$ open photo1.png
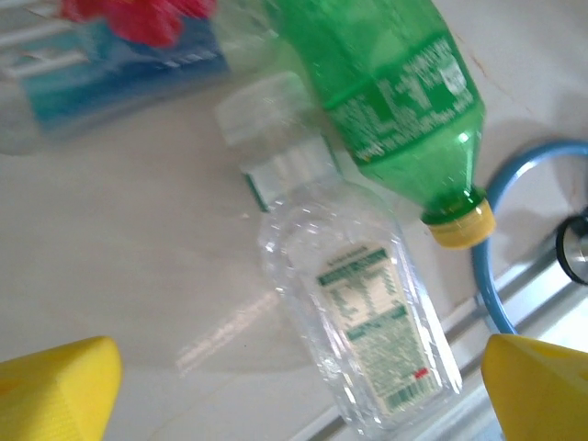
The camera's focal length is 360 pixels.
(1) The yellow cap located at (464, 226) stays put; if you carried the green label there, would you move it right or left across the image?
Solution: Right.
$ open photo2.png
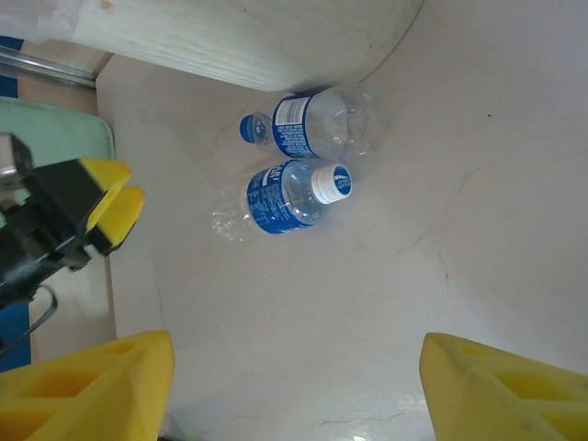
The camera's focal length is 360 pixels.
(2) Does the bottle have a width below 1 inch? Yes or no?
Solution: No.
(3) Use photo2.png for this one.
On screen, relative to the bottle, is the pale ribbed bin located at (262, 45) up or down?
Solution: Up.
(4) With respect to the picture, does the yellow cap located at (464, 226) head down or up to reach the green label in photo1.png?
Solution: Down.
